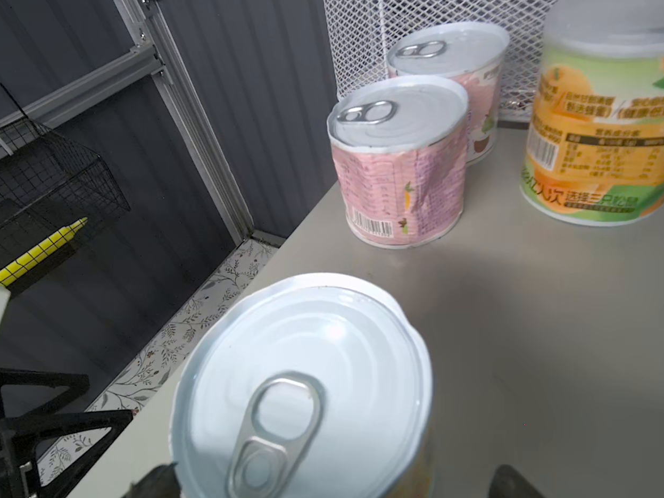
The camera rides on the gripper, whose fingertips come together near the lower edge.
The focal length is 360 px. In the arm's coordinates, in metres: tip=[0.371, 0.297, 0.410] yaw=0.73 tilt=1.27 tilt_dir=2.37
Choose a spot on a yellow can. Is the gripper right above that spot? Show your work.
Yellow can: pixel (306, 391)
Where the gripper would land: (329, 485)
Gap right in the picture ≈ -0.005 m
Gap up in the picture ≈ 0.019 m
Picture right, in the arm's axes = (cos(yaw), sin(yaw)) = (cos(0.73), sin(0.73)) = (0.745, 0.667)
Picture up, in the arm's axes = (-sin(yaw), cos(yaw)) = (-0.667, 0.745)
Move = gap right × picture right + gap up × picture up = -0.005 × (0.745, 0.667) + 0.019 × (-0.667, 0.745) = (-0.016, 0.011) m
New position = tip + move = (0.371, 0.297) + (-0.016, 0.011) = (0.355, 0.308) m
Distance to move = √((-0.016)² + 0.011²) = 0.019 m
Lined up (within 0.02 m)? 0.019 < 0.02, so yes
